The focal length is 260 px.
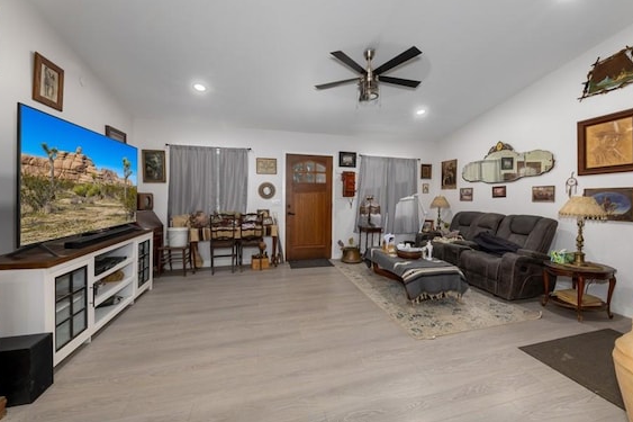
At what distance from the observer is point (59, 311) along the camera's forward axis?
6.39 ft

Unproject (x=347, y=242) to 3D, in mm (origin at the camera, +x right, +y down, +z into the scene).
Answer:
(668, 634, 5262)

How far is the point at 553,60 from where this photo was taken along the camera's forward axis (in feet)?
10.1

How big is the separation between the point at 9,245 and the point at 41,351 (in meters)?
0.94

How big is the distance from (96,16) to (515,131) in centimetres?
539

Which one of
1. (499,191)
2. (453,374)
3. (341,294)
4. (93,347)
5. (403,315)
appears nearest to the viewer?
(453,374)

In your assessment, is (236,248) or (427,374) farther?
(236,248)

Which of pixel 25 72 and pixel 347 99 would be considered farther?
pixel 347 99

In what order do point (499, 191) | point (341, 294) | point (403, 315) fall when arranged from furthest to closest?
point (499, 191) → point (341, 294) → point (403, 315)

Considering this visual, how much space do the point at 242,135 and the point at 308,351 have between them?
3.78m

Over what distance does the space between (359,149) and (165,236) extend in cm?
388

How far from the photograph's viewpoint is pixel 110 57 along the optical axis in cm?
282

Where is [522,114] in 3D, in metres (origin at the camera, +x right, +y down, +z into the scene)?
(3.19, -1.50, 3.75)

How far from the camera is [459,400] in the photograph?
1606 mm

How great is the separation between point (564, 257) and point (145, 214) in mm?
5609

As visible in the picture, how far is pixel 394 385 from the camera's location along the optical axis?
1.74 metres

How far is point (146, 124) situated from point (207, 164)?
1.13 metres

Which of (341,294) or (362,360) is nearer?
(362,360)

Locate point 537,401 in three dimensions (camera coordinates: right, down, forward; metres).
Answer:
(1.38, 1.18, 1.58)

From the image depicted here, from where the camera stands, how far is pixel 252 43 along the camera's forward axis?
2.69 meters

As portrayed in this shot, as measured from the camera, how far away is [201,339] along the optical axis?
7.59 ft

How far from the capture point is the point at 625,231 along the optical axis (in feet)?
8.70

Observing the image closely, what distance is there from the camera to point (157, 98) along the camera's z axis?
3665 millimetres
